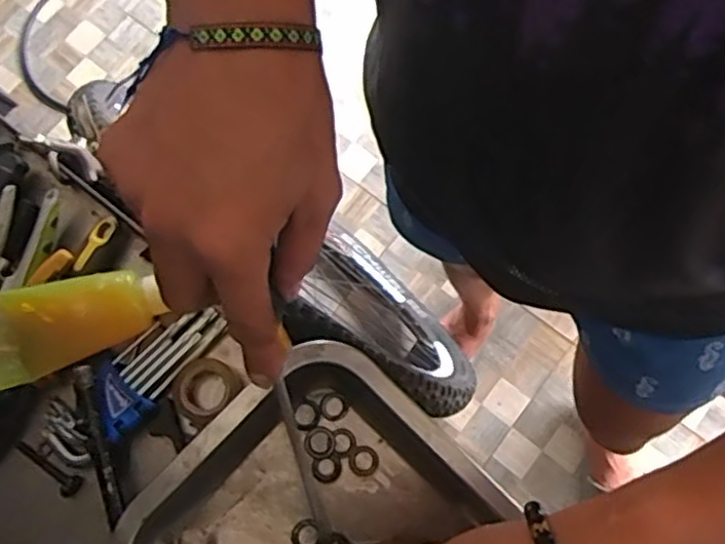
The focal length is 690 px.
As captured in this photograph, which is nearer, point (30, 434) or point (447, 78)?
point (447, 78)

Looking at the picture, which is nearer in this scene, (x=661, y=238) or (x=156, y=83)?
(x=156, y=83)

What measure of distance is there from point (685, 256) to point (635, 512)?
17.8 centimetres

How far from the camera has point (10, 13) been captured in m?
1.595

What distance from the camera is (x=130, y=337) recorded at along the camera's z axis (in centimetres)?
46.1

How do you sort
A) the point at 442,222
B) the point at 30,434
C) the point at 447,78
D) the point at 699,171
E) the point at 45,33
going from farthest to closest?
the point at 45,33
the point at 442,222
the point at 30,434
the point at 447,78
the point at 699,171

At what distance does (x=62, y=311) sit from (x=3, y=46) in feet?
4.542

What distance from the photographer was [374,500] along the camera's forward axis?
0.438m

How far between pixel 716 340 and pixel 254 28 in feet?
1.533

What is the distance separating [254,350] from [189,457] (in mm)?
116

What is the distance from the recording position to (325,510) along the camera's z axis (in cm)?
43.1

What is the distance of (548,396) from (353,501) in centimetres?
97.1

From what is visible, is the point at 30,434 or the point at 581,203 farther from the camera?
the point at 30,434

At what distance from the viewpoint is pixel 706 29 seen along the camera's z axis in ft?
0.811

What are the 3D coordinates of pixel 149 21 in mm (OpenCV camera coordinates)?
(-496, -585, 1614)

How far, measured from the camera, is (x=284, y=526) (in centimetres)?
43.3

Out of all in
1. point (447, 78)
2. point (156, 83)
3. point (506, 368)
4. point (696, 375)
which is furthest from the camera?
point (506, 368)

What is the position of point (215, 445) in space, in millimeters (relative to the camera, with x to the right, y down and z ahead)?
(-84, 99, 400)

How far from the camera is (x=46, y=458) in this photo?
46.1 centimetres

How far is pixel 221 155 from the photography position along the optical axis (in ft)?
0.846

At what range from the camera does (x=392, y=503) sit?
43.8 cm

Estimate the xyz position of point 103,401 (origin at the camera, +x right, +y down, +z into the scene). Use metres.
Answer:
(-0.164, 0.082, 0.448)

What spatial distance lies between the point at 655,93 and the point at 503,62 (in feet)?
0.252
